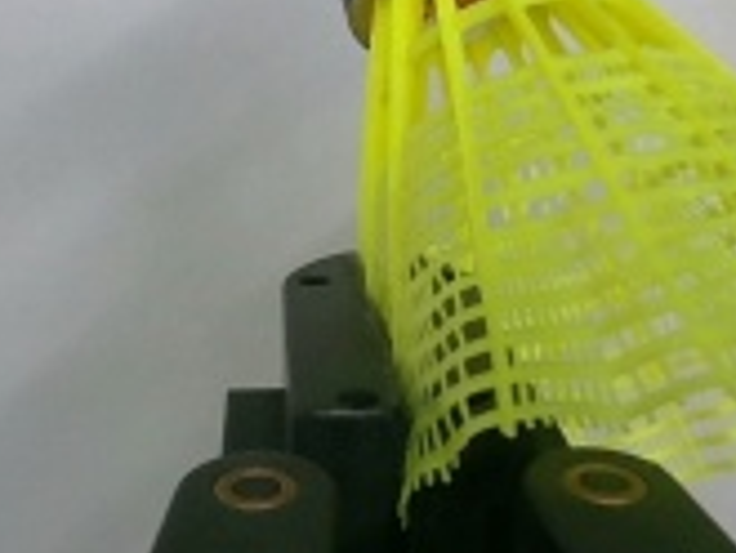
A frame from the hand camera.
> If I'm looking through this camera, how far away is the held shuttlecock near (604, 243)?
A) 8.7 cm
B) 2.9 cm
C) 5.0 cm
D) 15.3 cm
A) 8.7 cm
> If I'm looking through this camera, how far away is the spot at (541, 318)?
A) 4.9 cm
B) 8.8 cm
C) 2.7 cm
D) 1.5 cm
B) 8.8 cm
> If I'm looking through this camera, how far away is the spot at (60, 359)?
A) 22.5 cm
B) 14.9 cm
B) 14.9 cm
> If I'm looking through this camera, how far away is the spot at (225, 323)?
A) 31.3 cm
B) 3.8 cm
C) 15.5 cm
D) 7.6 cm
C) 15.5 cm
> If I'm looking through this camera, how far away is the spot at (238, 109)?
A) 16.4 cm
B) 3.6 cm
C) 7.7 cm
A) 16.4 cm
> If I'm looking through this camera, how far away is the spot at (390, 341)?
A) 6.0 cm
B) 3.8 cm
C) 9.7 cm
C) 9.7 cm
